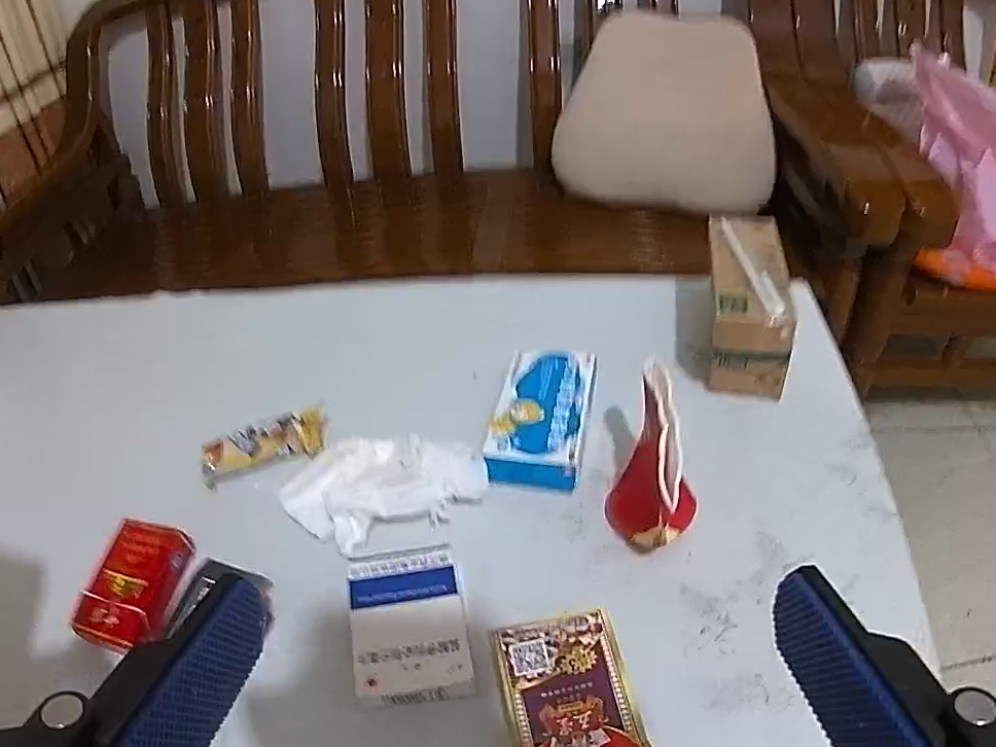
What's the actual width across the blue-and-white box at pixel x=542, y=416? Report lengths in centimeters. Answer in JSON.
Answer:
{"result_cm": 6.1}
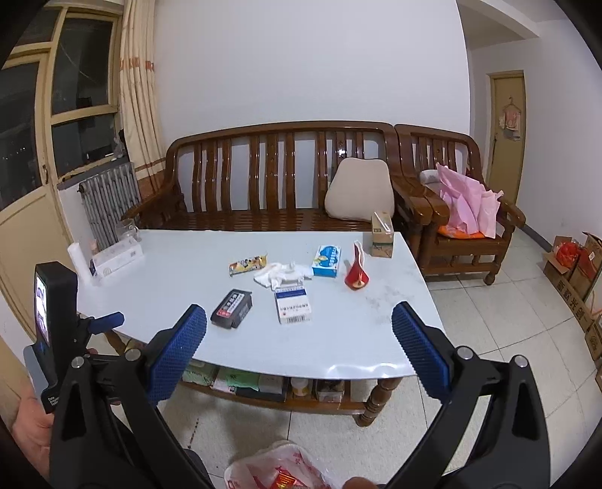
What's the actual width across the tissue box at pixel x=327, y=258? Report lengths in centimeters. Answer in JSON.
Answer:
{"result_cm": 5.9}
